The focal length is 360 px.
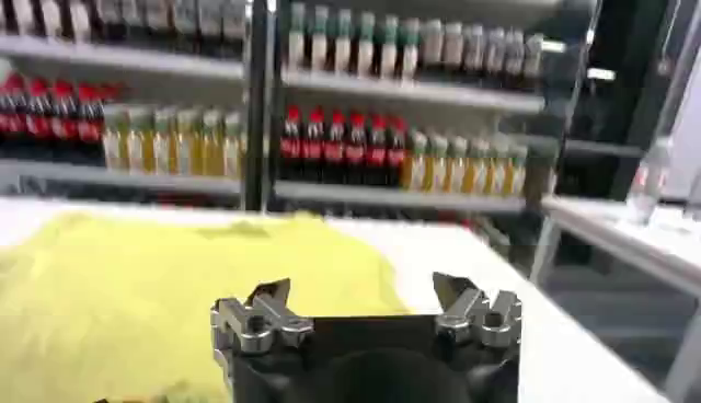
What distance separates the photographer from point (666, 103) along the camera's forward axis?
6.124 feet

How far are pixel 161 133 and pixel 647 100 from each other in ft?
7.695

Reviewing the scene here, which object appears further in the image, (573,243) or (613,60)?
(573,243)

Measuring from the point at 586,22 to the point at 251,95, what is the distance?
1004 mm

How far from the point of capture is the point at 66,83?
1.045 m

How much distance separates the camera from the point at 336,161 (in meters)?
1.132

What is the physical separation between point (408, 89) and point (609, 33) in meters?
1.562

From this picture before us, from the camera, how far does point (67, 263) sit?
37.7cm

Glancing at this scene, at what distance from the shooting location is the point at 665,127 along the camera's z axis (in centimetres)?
190.9

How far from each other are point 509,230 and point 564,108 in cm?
45.9

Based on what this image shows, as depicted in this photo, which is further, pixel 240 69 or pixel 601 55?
pixel 601 55

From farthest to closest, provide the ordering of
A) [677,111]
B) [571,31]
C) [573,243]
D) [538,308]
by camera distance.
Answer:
[573,243]
[677,111]
[571,31]
[538,308]

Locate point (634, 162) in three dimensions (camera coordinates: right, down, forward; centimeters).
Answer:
(156.9, -25.7, 201.3)

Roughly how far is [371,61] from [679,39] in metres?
1.699

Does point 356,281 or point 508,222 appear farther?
point 508,222

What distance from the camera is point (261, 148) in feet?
3.567

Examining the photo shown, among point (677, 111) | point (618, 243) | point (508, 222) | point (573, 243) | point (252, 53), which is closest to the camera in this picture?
point (618, 243)

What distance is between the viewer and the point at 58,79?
1056mm

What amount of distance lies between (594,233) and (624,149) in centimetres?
161.5

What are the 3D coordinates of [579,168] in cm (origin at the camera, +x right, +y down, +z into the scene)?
(133.2, -23.9, 213.2)

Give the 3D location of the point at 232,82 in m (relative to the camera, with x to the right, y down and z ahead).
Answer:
(-0.380, -0.391, 1.124)

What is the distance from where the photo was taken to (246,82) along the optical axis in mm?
998

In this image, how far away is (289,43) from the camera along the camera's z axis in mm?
1065
